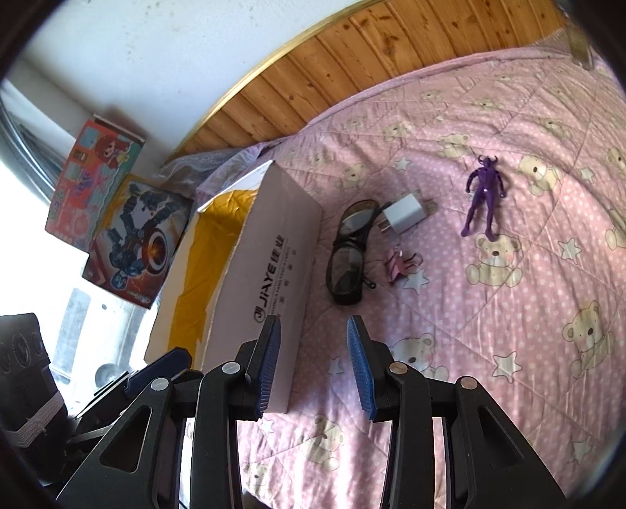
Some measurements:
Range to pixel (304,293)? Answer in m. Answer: 0.31m
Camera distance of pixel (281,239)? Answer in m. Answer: 0.29m
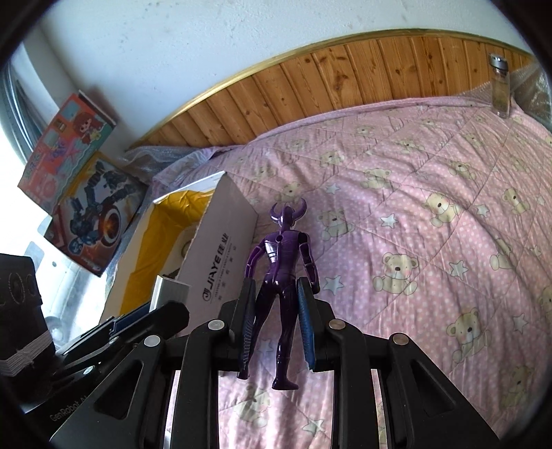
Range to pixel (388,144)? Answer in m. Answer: 0.38m
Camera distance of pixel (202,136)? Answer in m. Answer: 0.70m
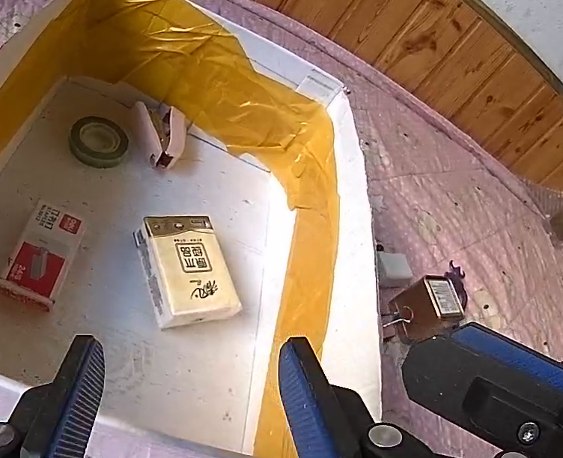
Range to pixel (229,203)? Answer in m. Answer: 0.39m
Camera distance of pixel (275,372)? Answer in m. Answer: 0.29m
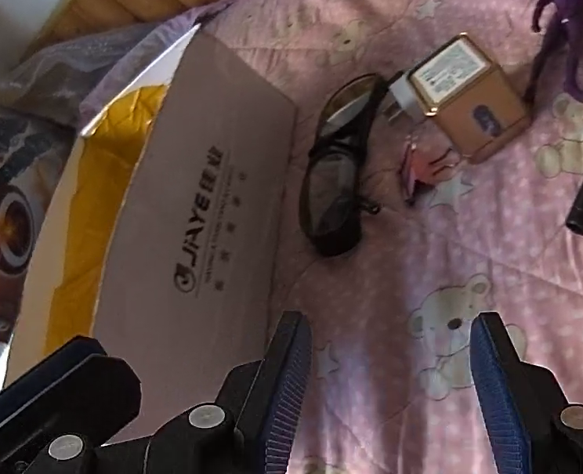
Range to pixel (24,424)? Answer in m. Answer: 0.10m
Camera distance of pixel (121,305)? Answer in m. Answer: 0.25m
